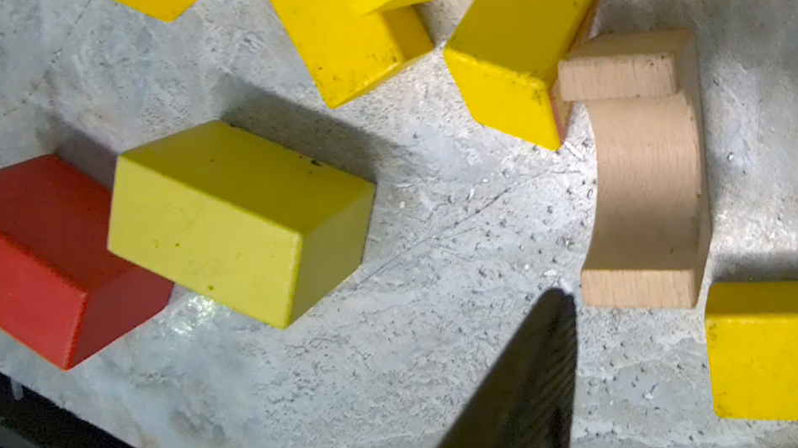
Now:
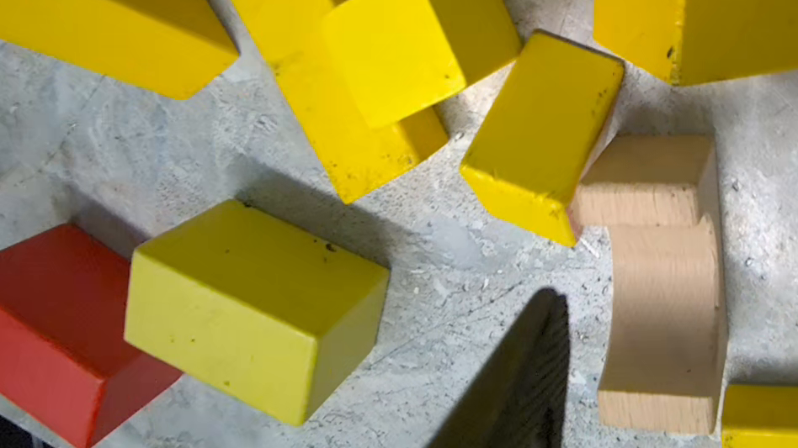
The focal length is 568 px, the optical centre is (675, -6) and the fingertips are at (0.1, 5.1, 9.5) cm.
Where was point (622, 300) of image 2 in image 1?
[606, 192]
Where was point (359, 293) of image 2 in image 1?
[345, 201]
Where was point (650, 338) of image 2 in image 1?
[633, 223]
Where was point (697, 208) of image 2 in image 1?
[675, 78]
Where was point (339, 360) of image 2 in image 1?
[325, 266]
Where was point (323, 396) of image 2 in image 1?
[308, 302]
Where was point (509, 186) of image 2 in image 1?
[492, 68]
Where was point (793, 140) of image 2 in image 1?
[772, 31]
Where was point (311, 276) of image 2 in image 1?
[296, 184]
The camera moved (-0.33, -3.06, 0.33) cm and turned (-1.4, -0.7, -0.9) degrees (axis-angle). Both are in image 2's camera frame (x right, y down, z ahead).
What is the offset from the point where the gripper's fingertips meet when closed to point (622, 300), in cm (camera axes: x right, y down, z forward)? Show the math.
Same point in image 1: (606, 192)
Lens distortion: small
Corrected for the turn = (606, 192) rotated by (1.4, 0.7, 0.9) degrees = (611, 175)
Disparity in y = 175 - 300 = -125 px
Pixels from centre = 175 - (-6) = 181 px
Depth = (focal length × move down - pixels from centre × move ahead) / disparity = (568 × (-3.06) - 181 × 0.33) / (-125) = (-1738.08 - 59.73) / (-125) = -1797.81 / (-125) = 14.4 cm
Right of the camera ≈ -1.4 cm
Down from the camera ≈ 7.3 cm
From the fingertips = (right, down, depth) - fingertips = (-1.4, 7.3, 14.4) - (0.1, 5.1, 9.5) = (-1.5, 2.2, 4.9) cm
Is that point where the fingertips would close? no
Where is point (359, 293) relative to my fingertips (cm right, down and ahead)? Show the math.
Same point in image 1: (345, 201)
Lens distortion: small
Corrected for the turn = (345, 201) rotated by (1.4, 0.7, 0.9) degrees = (354, 179)
Disparity in y = 179 - 293 = -114 px
Pixels from centre = 179 - (-6) = 185 px
Depth = (focal length × move down - pixels from centre × move ahead) / disparity = (568 × (-3.06) - 185 × 0.33) / (-114) = (-1738.08 - 61.05) / (-114) = -1799.13 / (-114) = 15.8 cm
Right of the camera ≈ -8.8 cm
Down from the camera ≈ 7.8 cm
From the fingertips = (right, down, depth) - fingertips = (-8.8, 7.8, 15.8) - (0.1, 5.1, 9.5) = (-8.9, 2.7, 6.3) cm
Is that point where the fingertips would close? no
